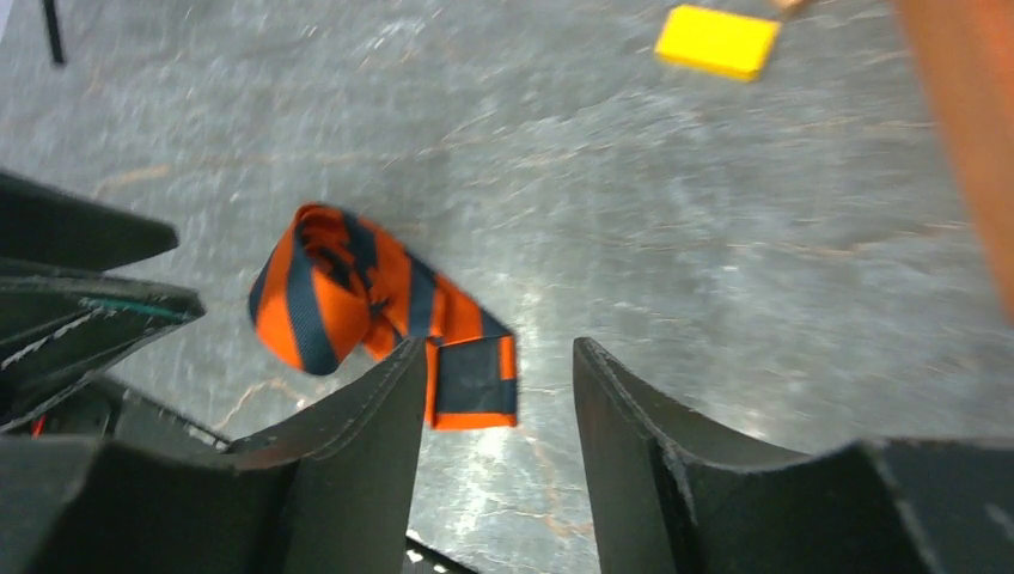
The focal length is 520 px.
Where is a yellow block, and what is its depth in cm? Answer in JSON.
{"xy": [713, 41], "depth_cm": 25.6}
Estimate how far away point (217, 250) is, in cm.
37.3
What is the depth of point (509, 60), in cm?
30.8
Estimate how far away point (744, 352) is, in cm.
24.5
